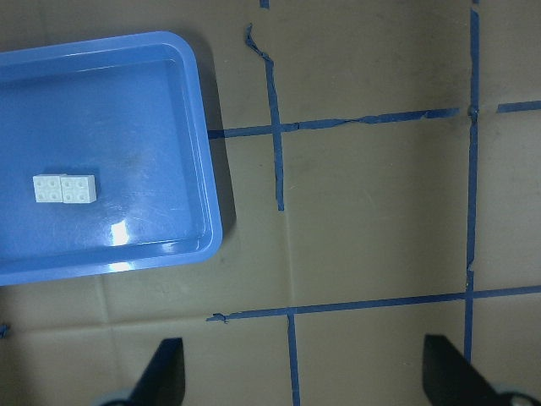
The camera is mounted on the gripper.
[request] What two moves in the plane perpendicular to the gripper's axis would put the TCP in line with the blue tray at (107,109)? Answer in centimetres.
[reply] 20.9 cm left, then 14.0 cm up.
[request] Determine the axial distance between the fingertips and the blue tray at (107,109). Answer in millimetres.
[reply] 319 mm.
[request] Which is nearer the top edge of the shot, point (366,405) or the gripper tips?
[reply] The gripper tips.
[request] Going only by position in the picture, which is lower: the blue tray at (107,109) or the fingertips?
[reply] The fingertips.
